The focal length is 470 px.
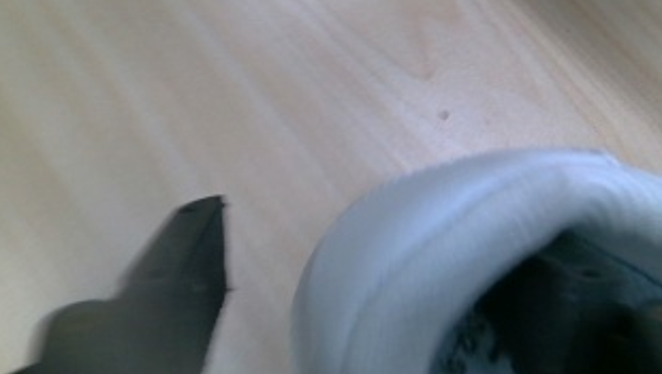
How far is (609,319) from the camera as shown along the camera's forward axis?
0.232 ft

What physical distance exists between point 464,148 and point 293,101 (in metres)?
0.062

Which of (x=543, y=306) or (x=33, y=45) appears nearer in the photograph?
(x=543, y=306)

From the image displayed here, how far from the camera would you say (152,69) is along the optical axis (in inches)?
7.03

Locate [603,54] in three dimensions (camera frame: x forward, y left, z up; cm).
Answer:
(15.9, -9.0, 4.4)

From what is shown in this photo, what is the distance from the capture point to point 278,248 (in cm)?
16.3

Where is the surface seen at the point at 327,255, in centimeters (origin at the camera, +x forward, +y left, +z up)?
(14.9, 0.1, -2.2)

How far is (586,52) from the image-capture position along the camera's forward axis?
16.0 centimetres

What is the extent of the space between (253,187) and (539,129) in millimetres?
99

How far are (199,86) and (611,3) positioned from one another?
0.146 meters

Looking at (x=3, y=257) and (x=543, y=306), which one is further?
(x=3, y=257)

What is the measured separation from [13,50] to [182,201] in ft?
0.332

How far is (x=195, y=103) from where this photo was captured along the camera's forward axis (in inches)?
6.87

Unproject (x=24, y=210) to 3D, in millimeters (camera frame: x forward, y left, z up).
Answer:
(176, 121, -9)

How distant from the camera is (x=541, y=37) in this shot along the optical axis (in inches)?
6.39

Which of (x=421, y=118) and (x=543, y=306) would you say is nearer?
(x=543, y=306)

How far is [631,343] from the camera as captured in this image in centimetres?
6.5

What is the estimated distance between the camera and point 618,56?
15.8cm

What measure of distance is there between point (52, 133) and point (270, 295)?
0.360 feet

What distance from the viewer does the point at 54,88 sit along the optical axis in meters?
0.183

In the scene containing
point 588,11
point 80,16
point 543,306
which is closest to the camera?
point 543,306

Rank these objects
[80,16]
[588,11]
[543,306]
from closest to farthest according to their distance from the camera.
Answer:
[543,306], [588,11], [80,16]

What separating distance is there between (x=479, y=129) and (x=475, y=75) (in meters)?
0.019
